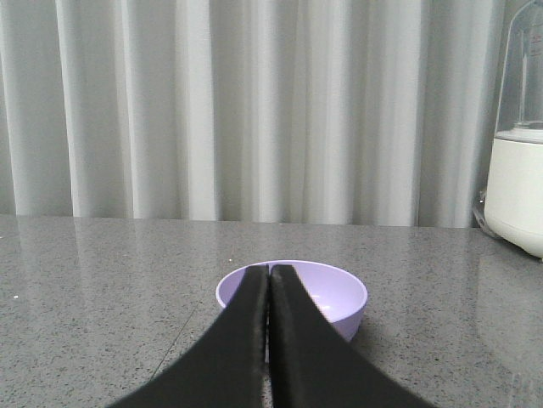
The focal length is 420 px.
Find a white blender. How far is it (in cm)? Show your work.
Position in the image: (513, 206)
Opposite edges: (513, 18), (513, 243)
Apparent span = 243 - 18 = 225 px
True span: about 33.8 cm
Depth = focal length * true span / apparent span = 420 * 33.8 / 225 = 63.1 cm
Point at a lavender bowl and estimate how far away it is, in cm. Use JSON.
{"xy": [338, 292], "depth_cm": 40.6}
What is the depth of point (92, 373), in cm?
35.0
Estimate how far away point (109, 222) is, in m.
0.802
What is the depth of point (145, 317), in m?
0.442
